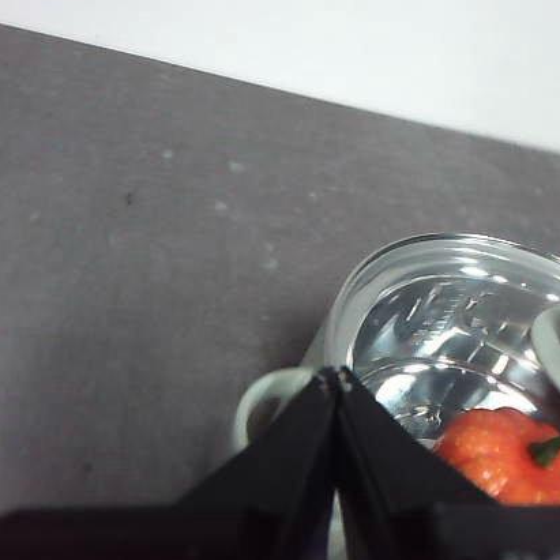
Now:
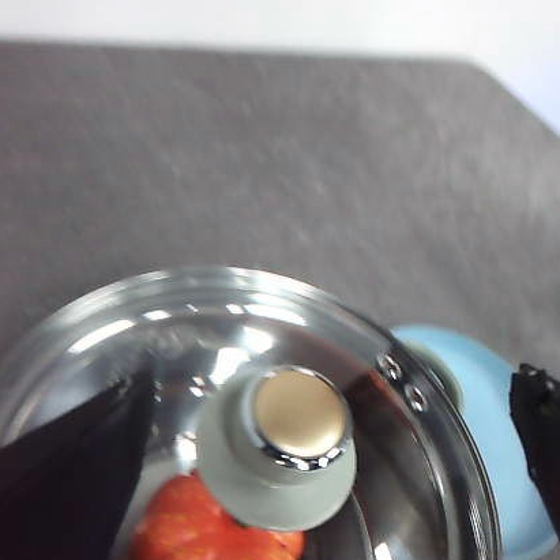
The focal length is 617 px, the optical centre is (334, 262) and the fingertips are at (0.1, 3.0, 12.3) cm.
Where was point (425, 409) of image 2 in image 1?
out of view
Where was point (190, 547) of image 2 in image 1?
[491, 458]
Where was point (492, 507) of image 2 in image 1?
out of view
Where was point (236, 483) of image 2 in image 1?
out of view
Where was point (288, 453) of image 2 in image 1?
out of view
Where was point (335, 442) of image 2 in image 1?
out of view
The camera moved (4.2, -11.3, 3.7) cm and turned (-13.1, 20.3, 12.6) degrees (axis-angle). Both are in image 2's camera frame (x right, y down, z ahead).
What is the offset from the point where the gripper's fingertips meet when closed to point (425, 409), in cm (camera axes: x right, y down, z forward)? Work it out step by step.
Same point in image 1: out of view, so can't triangulate
Depth: about 32.8 cm
Right of the camera = (x - centre x) * depth / focal length = (425 - 334) * 32.8 / 617 = 4.8 cm
Down from the camera = (y - centre y) * depth / focal length = (409 - 262) * 32.8 / 617 = 7.8 cm
Offset = (right, down, depth) - fingertips = (4.8, 7.8, 32.8) - (0.1, 3.0, 12.3) = (4.7, 4.8, 20.5) cm
Between the fingers? no
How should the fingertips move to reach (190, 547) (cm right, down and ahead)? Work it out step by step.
Same point in image 1: (491, 458)
Lens distortion: small
Corrected for the turn = (491, 458) rotated by (13.1, -20.3, -12.6) degrees = (289, 294)
Parallax in y = 294 - 547 = -253 px
Pixels from centre = 294 - 262 = 32 px
Depth = (focal length * move down - pixels from centre * move ahead) / parallax = (617 * (-11.3) - 32 * 3.7) / (-253) = (-6972.1 - 118.4) / (-253) = -7090.5 / (-253) = 28.0 cm
Right of the camera = (x - centre x) * depth / focal length = (190 - 334) * 28.0 / 617 = -6.5 cm
Down from the camera = (y - centre y) * depth / focal length = (547 - 262) * 28.0 / 617 = 12.9 cm
Offset = (right, down, depth) - fingertips = (-6.5, 12.9, 28.0) - (0.1, 3.0, 12.3) = (-6.6, 9.9, 15.7) cm
Between the fingers? no
